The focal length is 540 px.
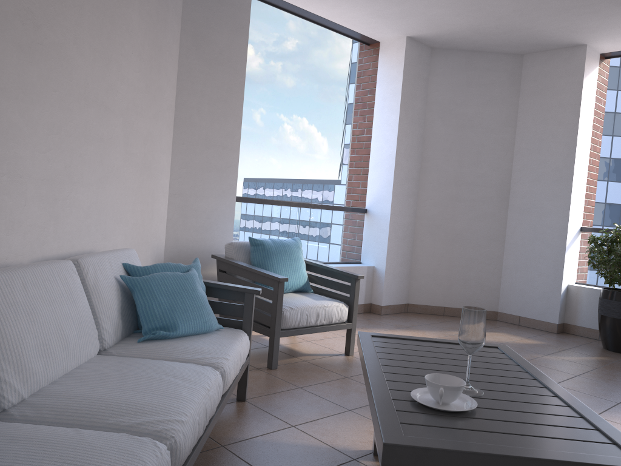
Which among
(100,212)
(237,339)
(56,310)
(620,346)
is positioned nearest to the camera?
(56,310)

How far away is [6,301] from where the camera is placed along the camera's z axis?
63.8 inches

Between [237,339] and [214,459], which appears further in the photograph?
[237,339]

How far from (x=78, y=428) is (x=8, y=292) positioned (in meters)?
0.50

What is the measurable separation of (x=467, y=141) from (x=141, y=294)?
444 cm

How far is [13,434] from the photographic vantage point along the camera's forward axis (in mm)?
1345

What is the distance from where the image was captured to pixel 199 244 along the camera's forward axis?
4.09 metres

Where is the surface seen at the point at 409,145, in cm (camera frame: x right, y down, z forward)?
(105, -93, 572)

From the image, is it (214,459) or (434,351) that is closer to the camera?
(214,459)

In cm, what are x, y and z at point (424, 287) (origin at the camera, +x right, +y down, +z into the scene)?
(126, 61, 594)

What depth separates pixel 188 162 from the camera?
3.96 meters

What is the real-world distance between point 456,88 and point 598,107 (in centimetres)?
147

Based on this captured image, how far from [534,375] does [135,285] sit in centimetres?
171

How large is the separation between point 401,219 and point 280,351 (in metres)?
2.40

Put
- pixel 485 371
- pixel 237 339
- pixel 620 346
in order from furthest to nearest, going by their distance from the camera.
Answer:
pixel 620 346 → pixel 237 339 → pixel 485 371

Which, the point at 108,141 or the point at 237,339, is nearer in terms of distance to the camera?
the point at 237,339

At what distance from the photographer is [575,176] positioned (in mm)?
5420

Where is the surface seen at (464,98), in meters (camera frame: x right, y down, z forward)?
(1.67, -1.46, 5.84)

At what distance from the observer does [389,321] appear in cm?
537

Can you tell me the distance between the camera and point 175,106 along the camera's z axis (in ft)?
12.6

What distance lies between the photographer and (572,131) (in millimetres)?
5400

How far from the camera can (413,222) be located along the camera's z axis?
5.88m

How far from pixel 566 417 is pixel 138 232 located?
2.57 m
